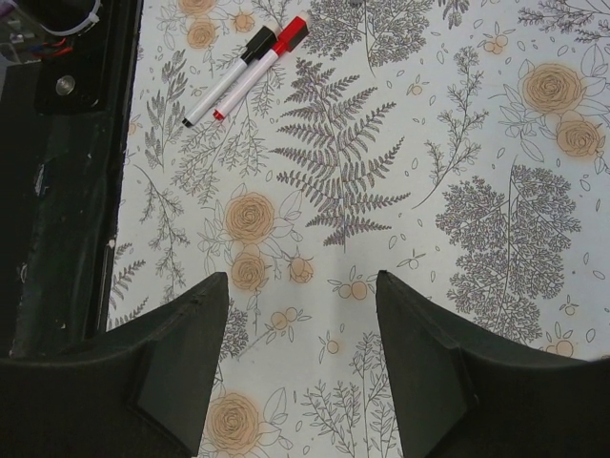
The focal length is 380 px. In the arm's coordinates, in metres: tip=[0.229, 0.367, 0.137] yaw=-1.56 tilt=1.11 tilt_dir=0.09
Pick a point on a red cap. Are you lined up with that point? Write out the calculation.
Red cap: at (292, 33)
Going straight down, the gripper lands at: (331, 299)
Error right in the picture ≈ -0.025 m
Error up in the picture ≈ 0.206 m
Picture right, in the arm's axes = (cos(yaw), sin(yaw)) = (cos(-1.56), sin(-1.56)) = (0.011, -1.000)
Picture up, in the arm's axes = (-sin(yaw), cos(yaw)) = (1.000, 0.011)
Move = error right * picture right + error up * picture up = -0.025 * (0.011, -1.000) + 0.206 * (1.000, 0.011) = (0.206, 0.027) m
Goal = tip + move = (0.229, 0.367) + (0.206, 0.027) = (0.435, 0.394) m
Distance to move = sqrt(0.206^2 + 0.027^2) = 0.208 m
Lined up (within 0.02 m)? 0.208 >= 0.02, so no
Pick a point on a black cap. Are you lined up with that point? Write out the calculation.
Black cap: at (257, 43)
Going straight down, the gripper lands at: (331, 299)
Error right in the picture ≈ -0.054 m
Error up in the picture ≈ 0.203 m
Picture right, in the arm's axes = (cos(yaw), sin(yaw)) = (cos(-1.56), sin(-1.56)) = (0.011, -1.000)
Picture up, in the arm's axes = (-sin(yaw), cos(yaw)) = (1.000, 0.011)
Move = error right * picture right + error up * picture up = -0.054 * (0.011, -1.000) + 0.203 * (1.000, 0.011) = (0.202, 0.056) m
Goal = tip + move = (0.229, 0.367) + (0.202, 0.056) = (0.431, 0.423) m
Distance to move = sqrt(0.202^2 + 0.056^2) = 0.210 m
Lined up (within 0.02 m)? 0.210 >= 0.02, so no
